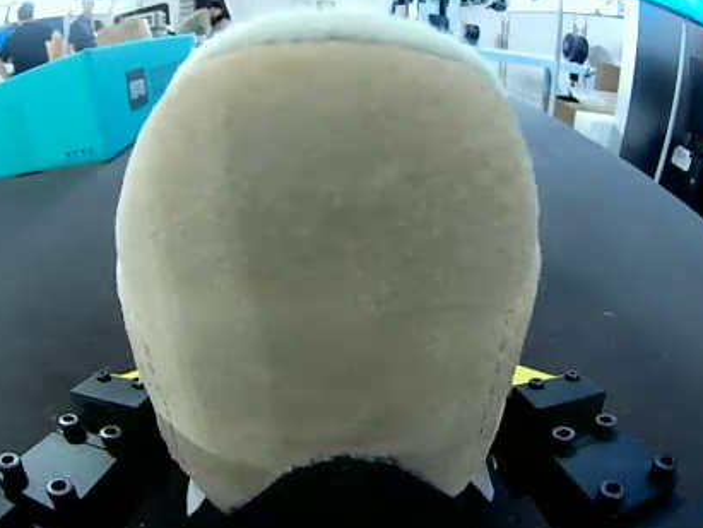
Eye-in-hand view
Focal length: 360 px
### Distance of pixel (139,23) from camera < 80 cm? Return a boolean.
False

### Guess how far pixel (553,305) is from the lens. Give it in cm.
16.8 cm, roughly.

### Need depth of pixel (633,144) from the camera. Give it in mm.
It's 1394 mm away.

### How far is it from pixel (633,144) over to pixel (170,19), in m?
Roughly 5.354 m.

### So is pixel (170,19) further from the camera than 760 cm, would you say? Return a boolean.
False

